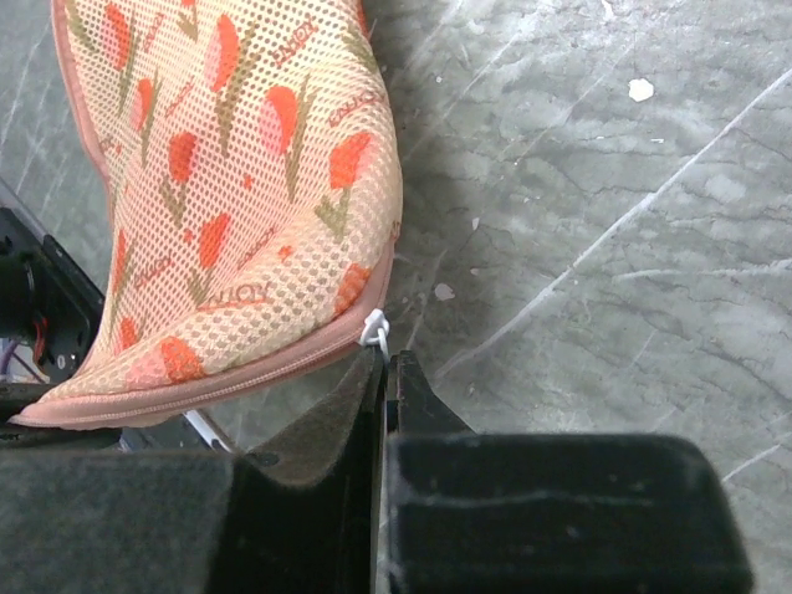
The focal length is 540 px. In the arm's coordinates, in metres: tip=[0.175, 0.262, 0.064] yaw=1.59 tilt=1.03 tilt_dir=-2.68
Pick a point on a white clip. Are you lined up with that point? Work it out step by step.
White clip: at (374, 326)
Going straight down, the gripper lands at: (489, 349)
Gap right in the image ≈ -0.005 m
Gap up in the image ≈ 0.010 m
Image right, in the arm's axes = (cos(yaw), sin(yaw)) = (cos(1.59), sin(1.59)) = (-0.019, 1.000)
Image up, in the arm's axes = (-sin(yaw), cos(yaw)) = (-1.000, -0.019)
Move = gap right × image right + gap up × image up = -0.005 × (-0.019, 1.000) + 0.010 × (-1.000, -0.019) = (-0.010, -0.005) m
Target = tip + move = (0.175, 0.262) + (-0.010, -0.005) = (0.165, 0.257) m
Distance to move = √((-0.010)² + (-0.005)²) = 0.011 m
Lined up (within 0.02 m)? 0.011 < 0.02, so yes
